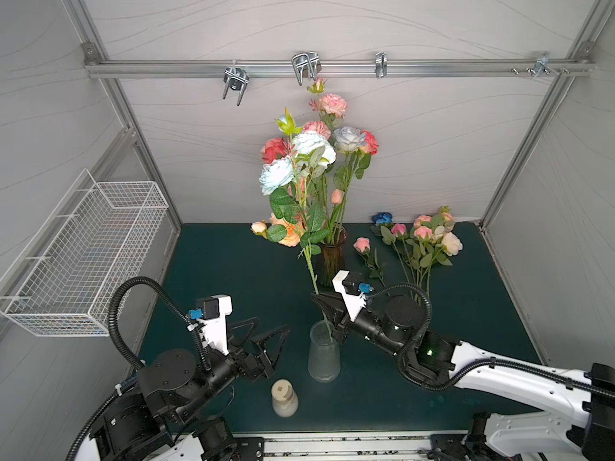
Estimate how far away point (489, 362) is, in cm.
49.9
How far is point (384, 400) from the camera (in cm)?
83.4
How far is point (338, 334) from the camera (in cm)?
58.1
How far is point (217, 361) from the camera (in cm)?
50.9
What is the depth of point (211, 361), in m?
0.514
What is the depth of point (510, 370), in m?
0.490
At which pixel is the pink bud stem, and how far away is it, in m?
(335, 195), 0.902 m
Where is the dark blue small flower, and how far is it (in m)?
(381, 217), 1.202 m
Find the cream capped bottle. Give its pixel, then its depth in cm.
(285, 400), 73.6 cm
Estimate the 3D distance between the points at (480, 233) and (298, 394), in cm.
90.5
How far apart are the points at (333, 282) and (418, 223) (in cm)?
74.0
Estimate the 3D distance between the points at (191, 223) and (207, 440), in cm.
82.7
